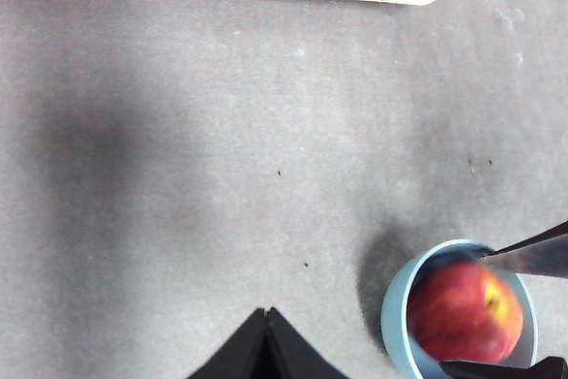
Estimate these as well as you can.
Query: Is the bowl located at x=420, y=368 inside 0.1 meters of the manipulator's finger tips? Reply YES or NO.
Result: NO
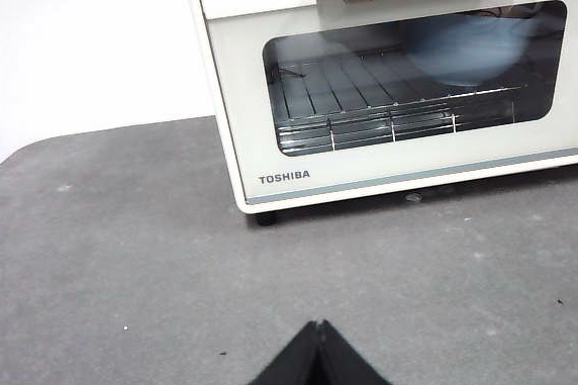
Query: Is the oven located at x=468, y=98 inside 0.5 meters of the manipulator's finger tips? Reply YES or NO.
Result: YES
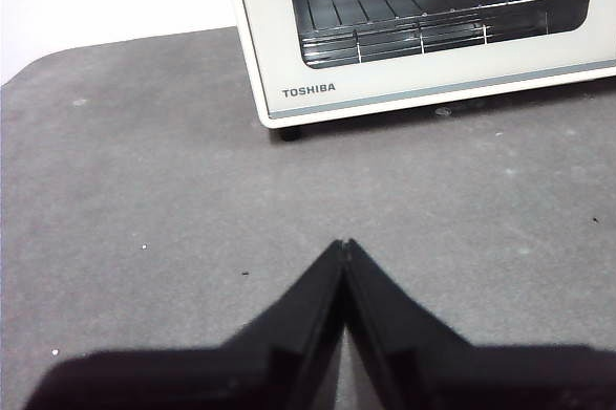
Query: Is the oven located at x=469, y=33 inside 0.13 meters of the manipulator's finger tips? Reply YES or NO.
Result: NO
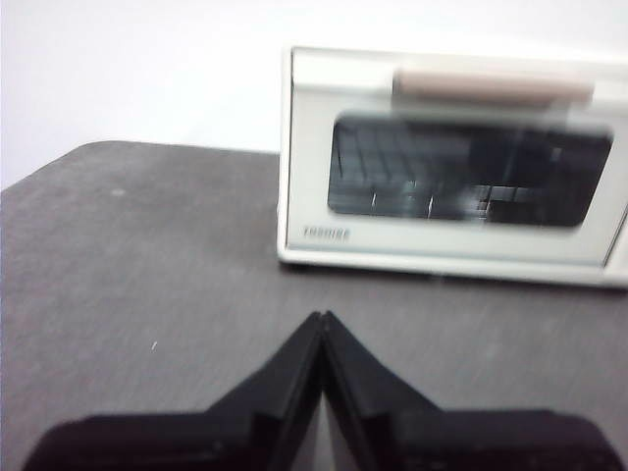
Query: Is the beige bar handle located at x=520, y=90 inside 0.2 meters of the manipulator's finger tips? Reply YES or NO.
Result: NO
